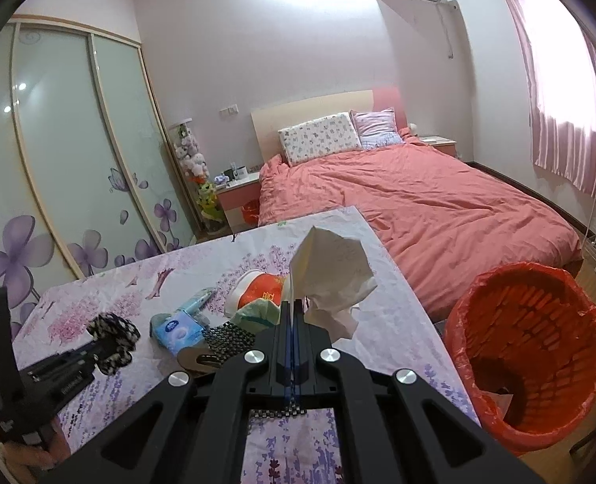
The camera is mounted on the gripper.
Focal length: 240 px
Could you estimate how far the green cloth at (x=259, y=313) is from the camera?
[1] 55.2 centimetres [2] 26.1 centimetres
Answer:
[2]
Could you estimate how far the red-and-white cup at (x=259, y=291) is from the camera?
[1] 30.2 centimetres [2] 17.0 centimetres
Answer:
[1]
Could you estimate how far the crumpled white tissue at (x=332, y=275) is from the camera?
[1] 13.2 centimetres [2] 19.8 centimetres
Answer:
[1]
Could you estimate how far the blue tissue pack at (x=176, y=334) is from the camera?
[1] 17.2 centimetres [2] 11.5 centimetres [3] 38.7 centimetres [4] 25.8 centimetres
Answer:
[4]
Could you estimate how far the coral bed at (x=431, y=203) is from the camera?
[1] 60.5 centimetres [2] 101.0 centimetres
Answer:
[2]
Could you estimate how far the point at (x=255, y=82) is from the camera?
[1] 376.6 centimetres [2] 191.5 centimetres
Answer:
[2]
